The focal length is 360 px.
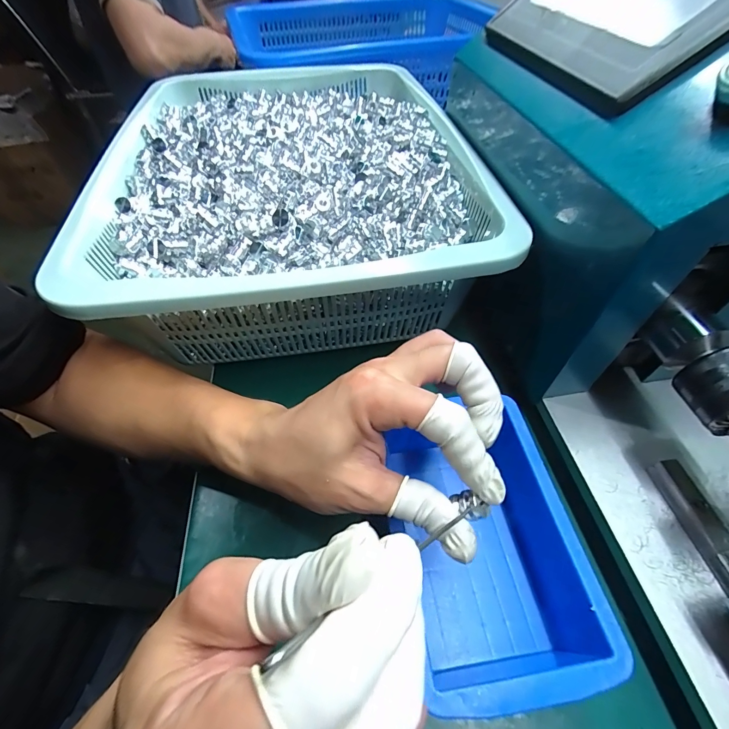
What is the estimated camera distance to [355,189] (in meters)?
0.28

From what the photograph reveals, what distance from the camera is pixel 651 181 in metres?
0.17

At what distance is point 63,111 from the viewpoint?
154.1cm

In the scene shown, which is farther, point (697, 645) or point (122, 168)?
point (122, 168)

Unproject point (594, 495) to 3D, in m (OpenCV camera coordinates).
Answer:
(0.146, 0.083, 0.227)

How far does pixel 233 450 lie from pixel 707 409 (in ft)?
0.82

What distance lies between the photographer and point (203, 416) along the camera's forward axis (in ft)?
0.69

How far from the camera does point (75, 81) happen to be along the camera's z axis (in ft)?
3.90

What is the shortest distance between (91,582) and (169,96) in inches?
20.94

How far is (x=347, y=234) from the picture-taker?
264 mm

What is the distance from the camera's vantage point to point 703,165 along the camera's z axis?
16.2 centimetres

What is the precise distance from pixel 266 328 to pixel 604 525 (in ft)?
0.86

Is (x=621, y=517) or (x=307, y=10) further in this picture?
(x=307, y=10)

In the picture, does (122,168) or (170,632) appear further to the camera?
(122,168)

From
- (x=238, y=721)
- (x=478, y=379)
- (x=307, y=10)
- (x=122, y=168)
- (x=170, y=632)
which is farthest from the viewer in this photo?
(x=307, y=10)

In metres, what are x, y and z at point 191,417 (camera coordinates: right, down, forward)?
(-0.103, 0.032, 0.213)

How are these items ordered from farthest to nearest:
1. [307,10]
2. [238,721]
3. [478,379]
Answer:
[307,10]
[478,379]
[238,721]

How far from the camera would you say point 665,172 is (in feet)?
0.55

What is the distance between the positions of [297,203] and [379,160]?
0.09 m

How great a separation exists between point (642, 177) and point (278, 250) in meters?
0.21

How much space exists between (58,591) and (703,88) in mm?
526

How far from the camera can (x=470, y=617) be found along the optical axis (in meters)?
0.21

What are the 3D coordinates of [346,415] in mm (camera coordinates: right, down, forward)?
(-8, 23, 163)
